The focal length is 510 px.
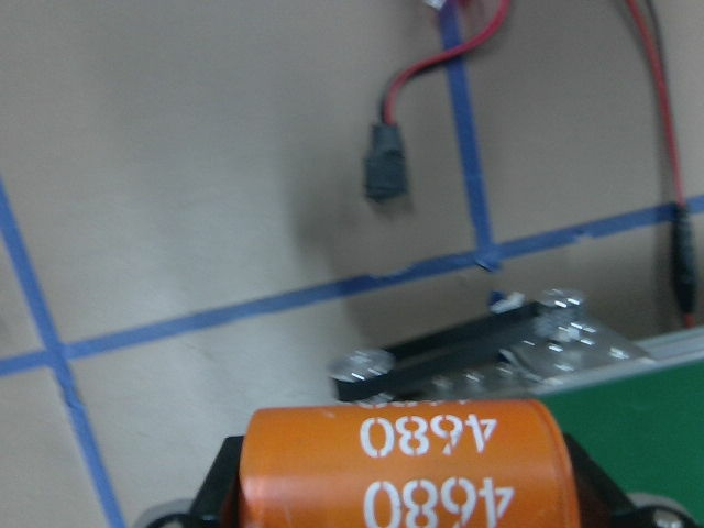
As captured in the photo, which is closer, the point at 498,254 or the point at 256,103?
the point at 256,103

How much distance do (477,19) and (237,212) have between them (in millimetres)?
155

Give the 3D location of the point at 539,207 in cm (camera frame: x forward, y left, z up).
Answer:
(27.3, -9.9, 3.1)

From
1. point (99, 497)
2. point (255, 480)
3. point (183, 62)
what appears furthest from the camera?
point (99, 497)

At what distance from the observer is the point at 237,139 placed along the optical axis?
26.0 centimetres

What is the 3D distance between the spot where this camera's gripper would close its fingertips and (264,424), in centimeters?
5.1

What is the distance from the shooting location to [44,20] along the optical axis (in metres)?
0.245

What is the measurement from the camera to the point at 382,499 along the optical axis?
110 mm

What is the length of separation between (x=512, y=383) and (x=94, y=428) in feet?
0.759

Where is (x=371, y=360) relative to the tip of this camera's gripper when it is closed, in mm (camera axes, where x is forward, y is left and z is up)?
(64, 5, 16)

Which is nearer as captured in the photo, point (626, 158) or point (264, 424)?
point (264, 424)

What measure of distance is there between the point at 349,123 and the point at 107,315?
166 millimetres

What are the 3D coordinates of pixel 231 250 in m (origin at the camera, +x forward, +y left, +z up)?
(0.272, 0.066, 0.008)

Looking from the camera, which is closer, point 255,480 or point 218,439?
point 255,480

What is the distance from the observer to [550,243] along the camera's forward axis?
278 millimetres

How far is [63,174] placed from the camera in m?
0.260

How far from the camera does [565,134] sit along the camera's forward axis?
10.47 inches

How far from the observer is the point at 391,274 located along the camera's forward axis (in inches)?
10.93

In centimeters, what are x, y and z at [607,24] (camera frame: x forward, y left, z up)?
(25.5, -12.7, 12.1)

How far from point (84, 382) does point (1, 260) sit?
0.257 feet

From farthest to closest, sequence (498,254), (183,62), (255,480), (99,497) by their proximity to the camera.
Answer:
(99,497) > (498,254) > (183,62) > (255,480)

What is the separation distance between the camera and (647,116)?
0.872 ft

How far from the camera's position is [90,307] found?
27.6cm

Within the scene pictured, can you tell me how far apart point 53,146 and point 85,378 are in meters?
0.126

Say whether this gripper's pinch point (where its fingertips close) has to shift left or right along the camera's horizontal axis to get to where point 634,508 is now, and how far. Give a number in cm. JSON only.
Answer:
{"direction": "right", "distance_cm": 4.4}

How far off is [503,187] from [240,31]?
155mm

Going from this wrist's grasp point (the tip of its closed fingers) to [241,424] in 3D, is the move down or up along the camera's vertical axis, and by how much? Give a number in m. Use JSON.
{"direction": "down", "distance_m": 0.033}
